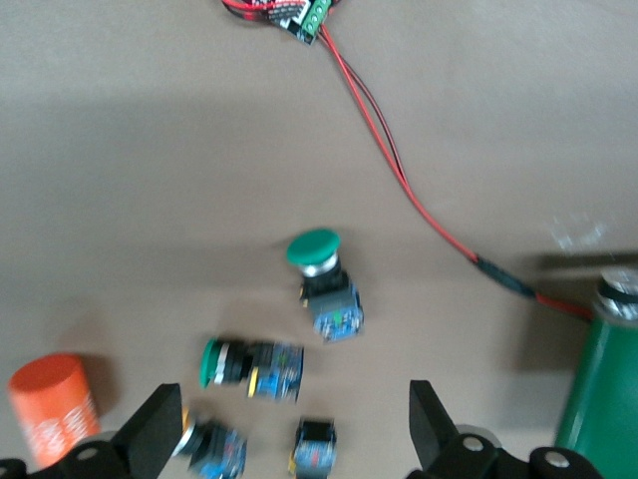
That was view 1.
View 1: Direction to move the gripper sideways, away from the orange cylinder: right.
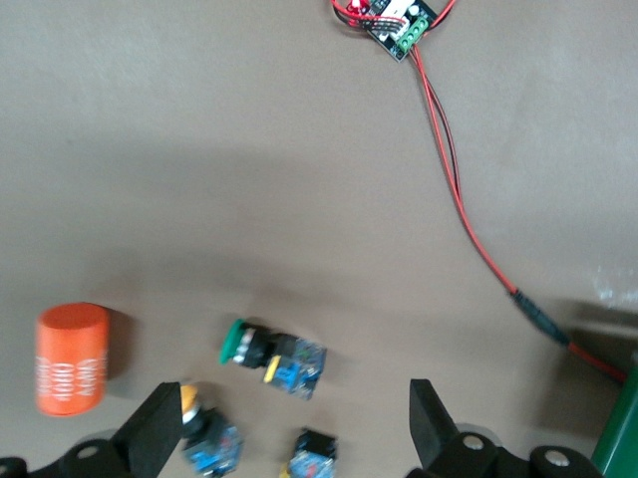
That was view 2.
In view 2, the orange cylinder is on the left.
